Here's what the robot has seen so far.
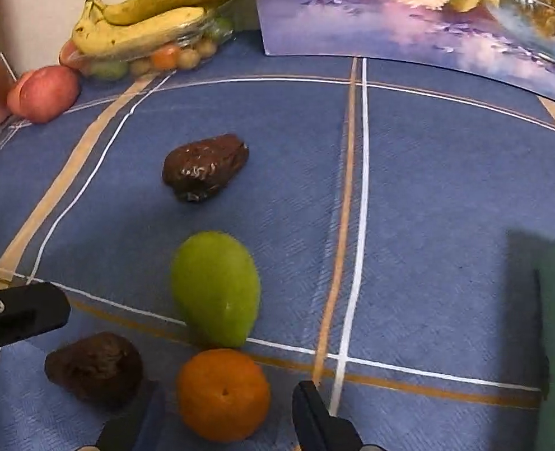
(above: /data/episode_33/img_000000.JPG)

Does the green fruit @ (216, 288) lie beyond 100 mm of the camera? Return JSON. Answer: {"result": true}
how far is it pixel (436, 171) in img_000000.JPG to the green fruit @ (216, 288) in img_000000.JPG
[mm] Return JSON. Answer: {"result_mm": 148}
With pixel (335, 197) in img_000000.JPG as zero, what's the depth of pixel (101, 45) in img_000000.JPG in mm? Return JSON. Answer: {"result_mm": 119}
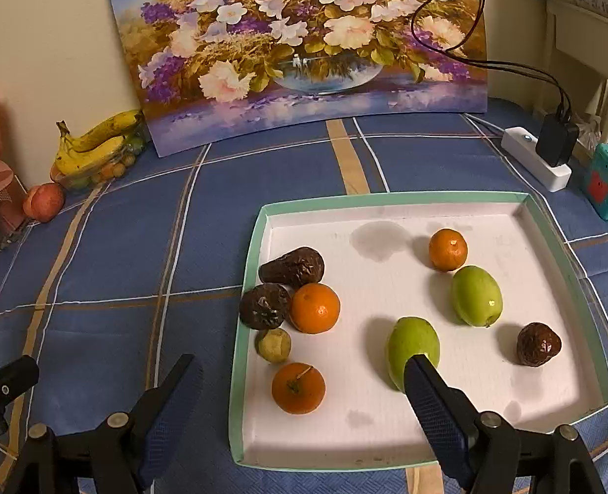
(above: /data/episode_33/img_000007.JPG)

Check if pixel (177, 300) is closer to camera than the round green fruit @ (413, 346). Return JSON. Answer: {"result": false}
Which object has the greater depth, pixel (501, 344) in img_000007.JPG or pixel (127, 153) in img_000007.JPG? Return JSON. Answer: {"result": "pixel (127, 153) in img_000007.JPG"}
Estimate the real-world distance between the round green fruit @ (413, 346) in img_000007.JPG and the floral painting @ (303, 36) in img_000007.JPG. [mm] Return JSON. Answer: {"result_mm": 423}
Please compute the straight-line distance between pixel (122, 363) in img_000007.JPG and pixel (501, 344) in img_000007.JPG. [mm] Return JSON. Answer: {"result_mm": 328}
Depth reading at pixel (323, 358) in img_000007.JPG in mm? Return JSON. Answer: {"result_mm": 211}
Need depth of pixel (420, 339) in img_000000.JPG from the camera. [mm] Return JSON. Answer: {"result_mm": 133}
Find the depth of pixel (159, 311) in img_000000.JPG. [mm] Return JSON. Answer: {"result_mm": 155}
